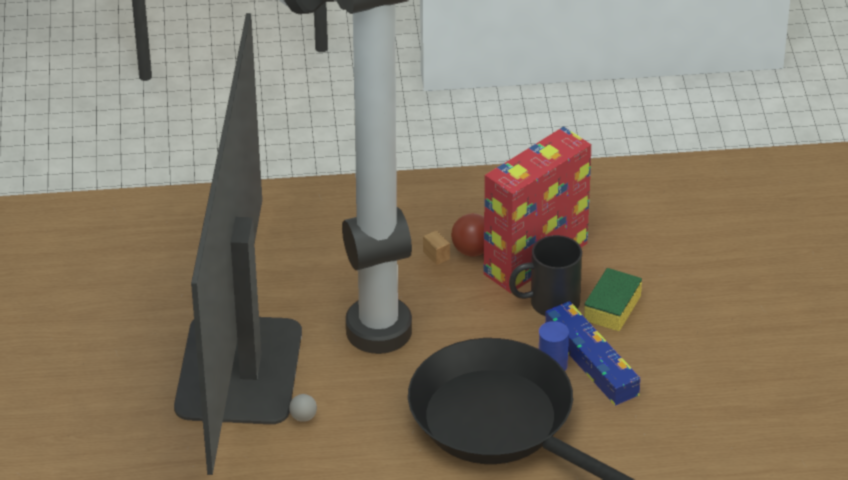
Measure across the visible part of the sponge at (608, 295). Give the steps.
True size ≈ 6.7 cm
Endpoints: (594, 287), (631, 309)
Size in pixels = √((631 − 594)² + (309 − 287)²) = 43 px
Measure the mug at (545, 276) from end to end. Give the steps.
True size ≈ 11.5 cm
Endpoints: (545, 237), (545, 313)
Size in pixels = 313 − 237 = 76 px
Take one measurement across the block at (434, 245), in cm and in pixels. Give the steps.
True size ≈ 5.1 cm
Endpoints: (425, 236), (448, 259)
Size in pixels = √((448 − 425)² + (259 − 236)²) = 33 px
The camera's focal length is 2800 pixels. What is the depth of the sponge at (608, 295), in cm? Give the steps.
Distance from the camera = focal length × true size / size in pixels = 2800 × 6.7 / 43 = 436.3 cm
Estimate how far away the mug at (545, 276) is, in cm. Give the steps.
Distance from the camera = focal length × true size / size in pixels = 2800 × 11.5 / 76 = 423.7 cm
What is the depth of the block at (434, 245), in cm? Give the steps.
Distance from the camera = focal length × true size / size in pixels = 2800 × 5.1 / 33 = 432.7 cm
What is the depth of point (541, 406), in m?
4.085
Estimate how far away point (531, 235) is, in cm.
423.0
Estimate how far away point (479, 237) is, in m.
4.292
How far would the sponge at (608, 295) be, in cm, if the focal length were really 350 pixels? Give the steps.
Distance from the camera = focal length × true size / size in pixels = 350 × 6.7 / 43 = 54.5 cm
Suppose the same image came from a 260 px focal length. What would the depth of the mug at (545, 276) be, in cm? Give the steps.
Distance from the camera = focal length × true size / size in pixels = 260 × 11.5 / 76 = 39.3 cm
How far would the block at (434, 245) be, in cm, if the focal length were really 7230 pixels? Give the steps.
Distance from the camera = focal length × true size / size in pixels = 7230 × 5.1 / 33 = 1117.4 cm
